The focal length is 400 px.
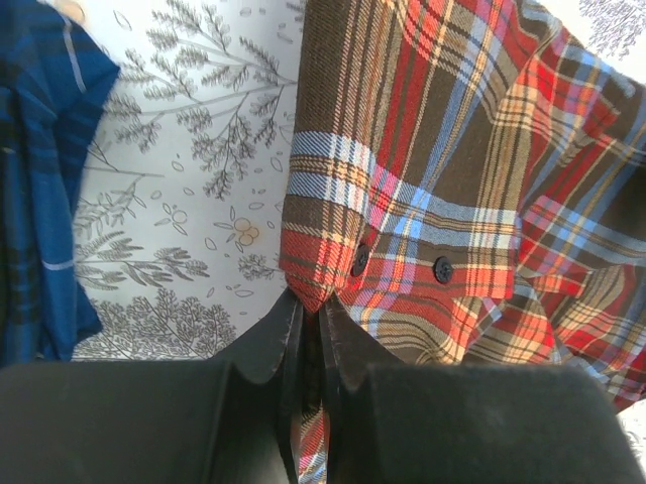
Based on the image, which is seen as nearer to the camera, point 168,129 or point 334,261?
point 334,261

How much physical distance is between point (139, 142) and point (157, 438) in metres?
0.217

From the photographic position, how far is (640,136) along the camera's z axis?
25.7cm

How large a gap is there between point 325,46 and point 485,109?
10.2cm

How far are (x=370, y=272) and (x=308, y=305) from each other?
58mm

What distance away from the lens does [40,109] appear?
0.159 metres

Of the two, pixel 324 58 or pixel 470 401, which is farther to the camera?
pixel 324 58

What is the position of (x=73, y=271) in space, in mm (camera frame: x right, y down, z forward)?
(-118, 13, 191)

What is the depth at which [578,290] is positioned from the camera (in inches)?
12.00

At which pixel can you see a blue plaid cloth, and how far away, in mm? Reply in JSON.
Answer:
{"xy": [40, 202], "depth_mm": 169}

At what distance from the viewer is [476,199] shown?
198mm

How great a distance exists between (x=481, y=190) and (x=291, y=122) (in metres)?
0.113

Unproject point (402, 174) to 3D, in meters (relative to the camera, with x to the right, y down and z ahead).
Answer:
(0.036, -0.030, 0.165)

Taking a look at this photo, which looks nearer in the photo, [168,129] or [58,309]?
[58,309]

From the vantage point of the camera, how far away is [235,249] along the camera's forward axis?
246 millimetres

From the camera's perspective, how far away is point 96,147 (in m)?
0.213

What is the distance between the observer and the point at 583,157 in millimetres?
258

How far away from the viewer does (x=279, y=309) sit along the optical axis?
0.377 feet
